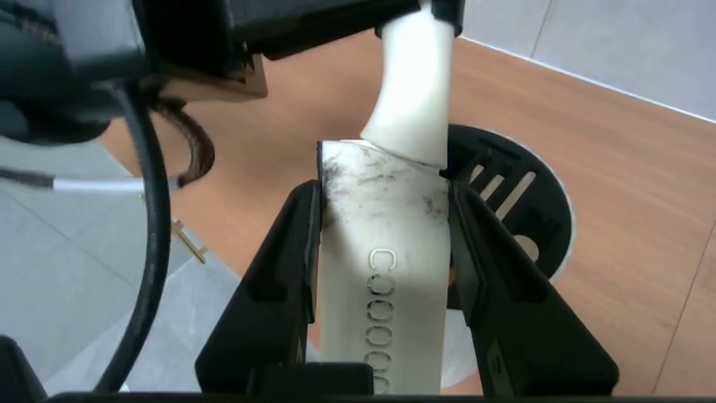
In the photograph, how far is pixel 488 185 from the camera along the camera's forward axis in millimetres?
242

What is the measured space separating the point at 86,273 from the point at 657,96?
148.2cm

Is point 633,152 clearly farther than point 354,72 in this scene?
No

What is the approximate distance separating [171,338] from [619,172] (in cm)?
137.2

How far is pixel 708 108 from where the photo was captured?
498mm

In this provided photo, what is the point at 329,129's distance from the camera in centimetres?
59.7

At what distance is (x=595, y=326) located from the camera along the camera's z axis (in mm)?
370

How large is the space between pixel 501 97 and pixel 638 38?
18.8 centimetres

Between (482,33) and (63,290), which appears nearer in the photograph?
(482,33)

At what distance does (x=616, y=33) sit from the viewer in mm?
513

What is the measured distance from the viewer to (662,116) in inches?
20.86

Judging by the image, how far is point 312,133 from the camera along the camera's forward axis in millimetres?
595

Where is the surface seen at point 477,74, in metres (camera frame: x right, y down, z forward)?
(0.210, -0.220, 0.633)

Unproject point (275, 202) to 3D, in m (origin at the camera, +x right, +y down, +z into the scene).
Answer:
(-0.111, 0.001, 0.509)

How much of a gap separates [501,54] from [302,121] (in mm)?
375

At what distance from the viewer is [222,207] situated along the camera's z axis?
0.513m

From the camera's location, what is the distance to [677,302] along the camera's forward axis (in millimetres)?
378

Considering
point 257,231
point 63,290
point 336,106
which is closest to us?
point 257,231

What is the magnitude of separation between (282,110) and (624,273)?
0.546 meters

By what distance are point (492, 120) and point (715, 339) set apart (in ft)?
1.192

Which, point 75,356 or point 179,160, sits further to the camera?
point 75,356

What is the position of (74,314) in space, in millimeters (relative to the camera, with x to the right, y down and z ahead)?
(-925, 371, 1193)

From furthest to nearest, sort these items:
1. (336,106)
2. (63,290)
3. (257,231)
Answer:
(63,290)
(336,106)
(257,231)
